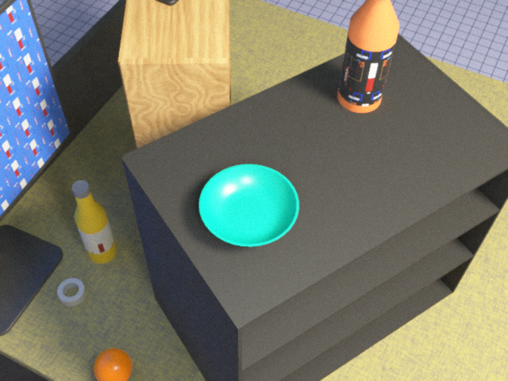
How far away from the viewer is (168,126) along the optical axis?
3.569 feet

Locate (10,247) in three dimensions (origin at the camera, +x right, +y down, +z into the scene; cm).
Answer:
(-51.2, 11.9, 135.8)

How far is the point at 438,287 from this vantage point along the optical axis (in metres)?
1.323

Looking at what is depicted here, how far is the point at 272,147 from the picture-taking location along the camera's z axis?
0.953 m

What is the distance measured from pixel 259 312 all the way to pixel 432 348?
588 mm

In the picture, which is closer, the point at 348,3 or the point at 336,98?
the point at 336,98

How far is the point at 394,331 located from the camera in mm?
1271

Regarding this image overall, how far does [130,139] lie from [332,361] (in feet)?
2.334

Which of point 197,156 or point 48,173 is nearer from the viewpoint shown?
point 197,156

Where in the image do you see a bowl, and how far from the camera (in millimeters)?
(248, 205), 886 millimeters

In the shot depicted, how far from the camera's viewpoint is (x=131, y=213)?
1.425 meters

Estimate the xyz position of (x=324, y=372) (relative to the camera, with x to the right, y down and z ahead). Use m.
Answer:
(0.132, 0.343, 1.214)

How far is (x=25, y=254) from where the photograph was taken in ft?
4.425

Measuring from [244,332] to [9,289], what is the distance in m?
0.598

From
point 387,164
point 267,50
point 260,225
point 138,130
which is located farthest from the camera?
point 267,50

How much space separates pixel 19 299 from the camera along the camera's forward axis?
128.8 centimetres

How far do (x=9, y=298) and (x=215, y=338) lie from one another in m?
0.559

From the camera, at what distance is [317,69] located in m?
1.051
